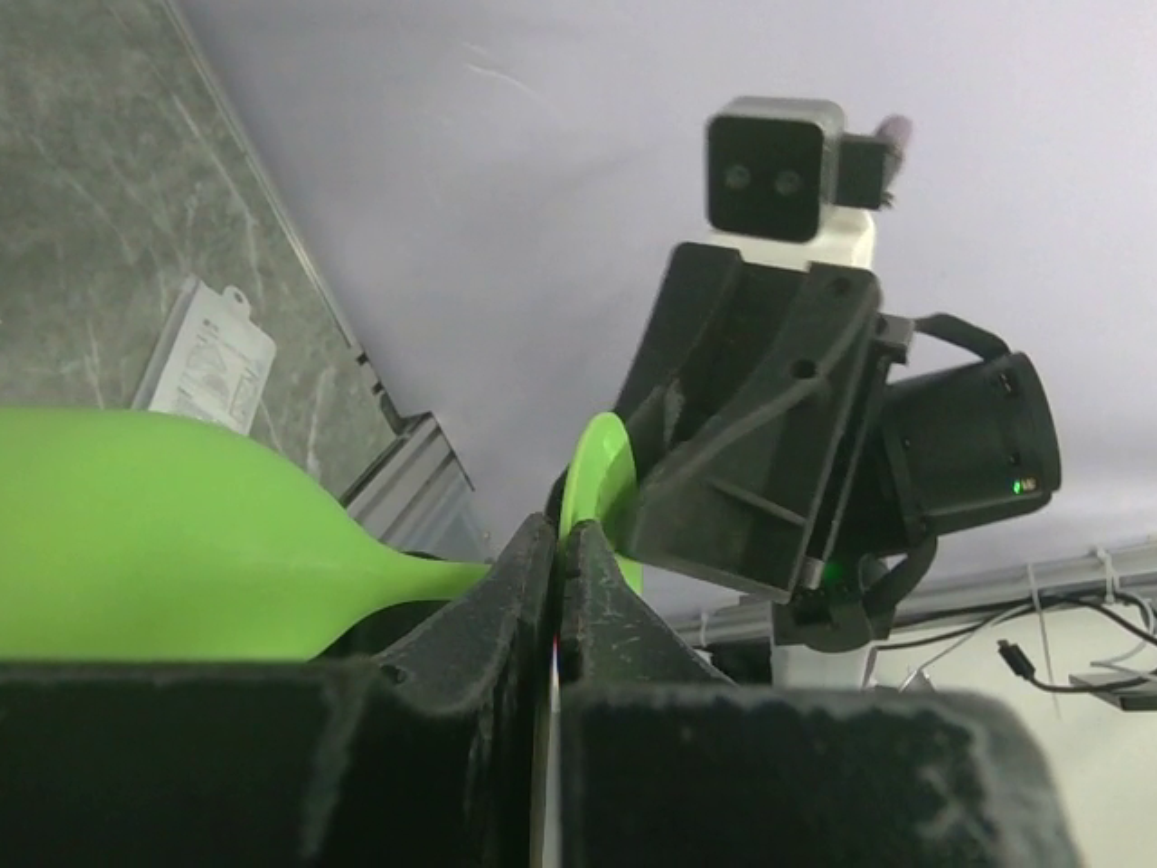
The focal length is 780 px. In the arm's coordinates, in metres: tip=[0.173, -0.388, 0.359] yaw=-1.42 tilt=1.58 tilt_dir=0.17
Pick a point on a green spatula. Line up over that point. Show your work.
Green spatula: pixel (69, 525)
Going straight down, the gripper lands at: (345, 588)
Offset right in the image: about -0.039 m
Offset up in the image: about 0.004 m
Image right, in the arm's axes = (cos(yaw), sin(yaw)) = (cos(-1.42), sin(-1.42)) = (0.150, -0.989)
Image up, in the arm's axes = (-sin(yaw), cos(yaw)) = (0.989, 0.150)
Move = offset right * image right + offset up * image up = -0.039 * (0.150, -0.989) + 0.004 * (0.989, 0.150) = (-0.002, 0.039) m
Goal = tip + move = (0.173, -0.388) + (-0.002, 0.039) = (0.171, -0.349) m
Length of the move = sqrt((-0.002)^2 + 0.039^2) = 0.039 m
Already lined up (within 0.02 m)? 0.039 >= 0.02, so no
